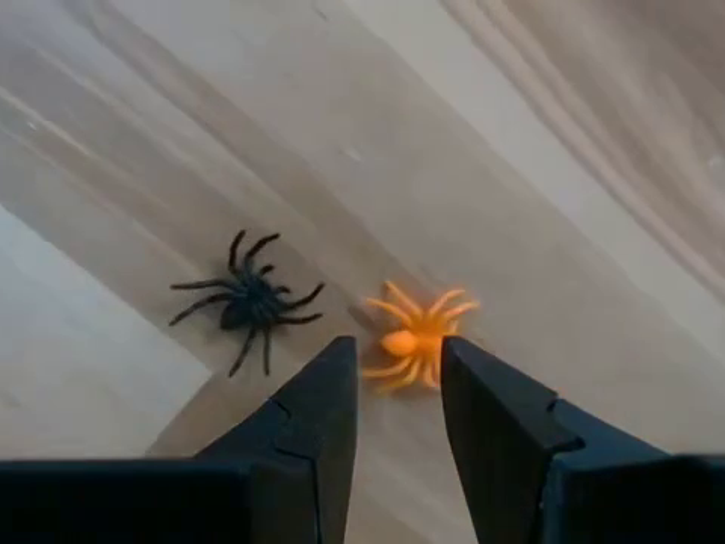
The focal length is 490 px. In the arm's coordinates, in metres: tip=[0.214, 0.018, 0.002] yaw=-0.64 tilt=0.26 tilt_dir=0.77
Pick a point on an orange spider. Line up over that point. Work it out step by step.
Orange spider: pixel (414, 336)
Spot straight below the gripper: (400, 341)
Offset right in the picture ≈ 0.004 m
Offset up in the picture ≈ 0.002 m
Picture right, in the arm's axes = (cos(yaw), sin(yaw)) = (cos(-0.64), sin(-0.64)) = (0.802, -0.597)
Picture up, in the arm's axes = (-sin(yaw), cos(yaw)) = (0.597, 0.802)
Move = offset right × picture right + offset up × picture up = 0.004 × (0.802, -0.597) + 0.002 × (0.597, 0.802) = (0.004, -0.001) m
New position = tip + move = (0.214, 0.018) + (0.004, -0.001) = (0.218, 0.017) m
Length of the move = √(0.004² + (-0.001)²) = 0.004 m
Lined up before moving (within 0.02 m)? 0.004 < 0.02, so yes
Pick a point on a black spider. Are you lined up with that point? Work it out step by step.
Black spider: pixel (246, 299)
Spot straight below the gripper: (400, 341)
Offset right in the picture ≈ -0.037 m
Offset up in the picture ≈ 0.011 m
Picture right, in the arm's axes = (cos(yaw), sin(yaw)) = (cos(-0.64), sin(-0.64)) = (0.802, -0.597)
Picture up, in the arm's axes = (-sin(yaw), cos(yaw)) = (0.597, 0.802)
Move = offset right × picture right + offset up × picture up = -0.037 × (0.802, -0.597) + 0.011 × (0.597, 0.802) = (-0.023, 0.031) m
New position = tip + move = (0.214, 0.018) + (-0.023, 0.031) = (0.191, 0.049) m
Length of the move = √((-0.023)² + 0.031²) = 0.039 m
Lined up (within 0.02 m)? 0.039 ≥ 0.02, so no
